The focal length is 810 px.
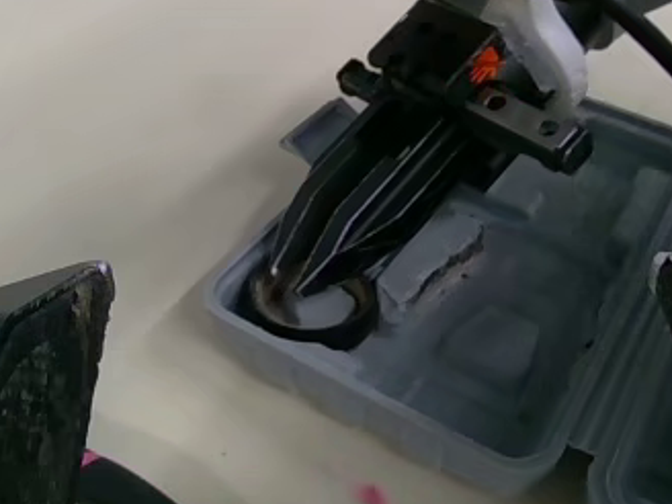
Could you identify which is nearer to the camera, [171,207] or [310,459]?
[310,459]

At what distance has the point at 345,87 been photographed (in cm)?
27.7

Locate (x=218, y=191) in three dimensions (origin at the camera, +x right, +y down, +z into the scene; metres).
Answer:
(-0.046, -0.024, 0.314)

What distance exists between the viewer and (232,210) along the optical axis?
1.004 feet

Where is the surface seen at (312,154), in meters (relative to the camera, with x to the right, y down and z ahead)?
(-0.009, -0.037, 0.301)

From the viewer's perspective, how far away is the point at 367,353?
25.0cm

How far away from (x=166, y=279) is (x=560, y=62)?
0.15 metres

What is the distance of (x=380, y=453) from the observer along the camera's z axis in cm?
23.2

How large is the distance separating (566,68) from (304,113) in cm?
14.9

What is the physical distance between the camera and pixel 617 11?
0.766 ft

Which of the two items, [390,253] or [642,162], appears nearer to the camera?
[390,253]

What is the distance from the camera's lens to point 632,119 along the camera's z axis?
0.34m

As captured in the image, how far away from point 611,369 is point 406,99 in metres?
0.10

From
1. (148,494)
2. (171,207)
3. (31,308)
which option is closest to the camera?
(31,308)

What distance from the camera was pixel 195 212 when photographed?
11.99 inches

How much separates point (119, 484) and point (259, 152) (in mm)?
164

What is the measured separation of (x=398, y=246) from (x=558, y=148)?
6.7 centimetres

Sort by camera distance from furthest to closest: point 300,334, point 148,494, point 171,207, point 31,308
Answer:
point 171,207, point 300,334, point 148,494, point 31,308

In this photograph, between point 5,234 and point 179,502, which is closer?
point 179,502

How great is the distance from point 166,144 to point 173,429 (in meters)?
0.14

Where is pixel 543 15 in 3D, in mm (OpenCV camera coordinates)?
(60, -68, 230)

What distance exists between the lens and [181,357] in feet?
0.83

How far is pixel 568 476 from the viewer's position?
23.0 cm
